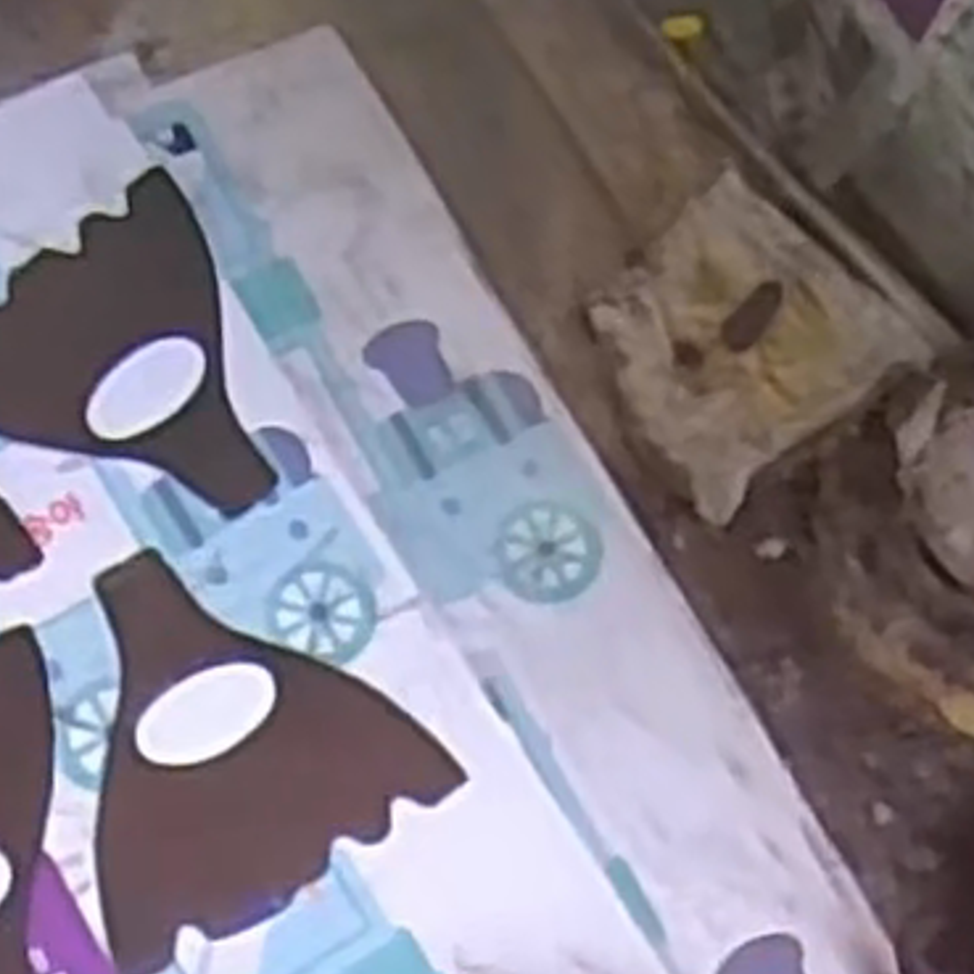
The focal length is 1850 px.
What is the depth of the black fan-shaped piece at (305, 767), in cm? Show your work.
Edges: (144, 551), (144, 973)
True size ≈ 14.5 cm
Apparent size = 973 − 551 = 422 px
Depth = focal length × true size ÷ apparent size = 1850 × 14.5 ÷ 422 = 63.6 cm
